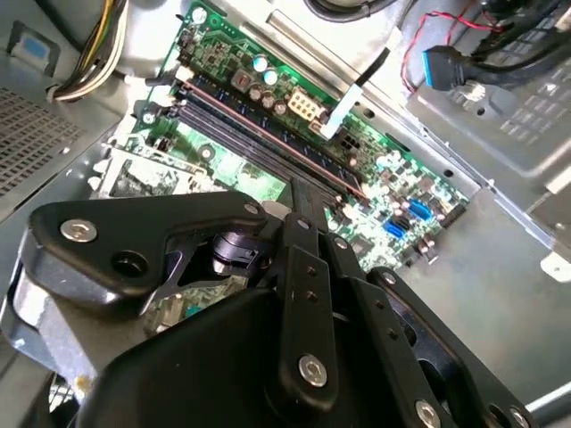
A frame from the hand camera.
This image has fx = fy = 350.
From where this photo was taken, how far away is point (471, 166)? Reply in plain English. The depth is 16.9 centimetres.
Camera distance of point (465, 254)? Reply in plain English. 26.7 centimetres.
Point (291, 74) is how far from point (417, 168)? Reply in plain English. Best guess: 11.8 centimetres.
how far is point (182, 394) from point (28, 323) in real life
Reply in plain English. approx 3.9 centimetres
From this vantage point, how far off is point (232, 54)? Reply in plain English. Estimated at 21.6 centimetres.
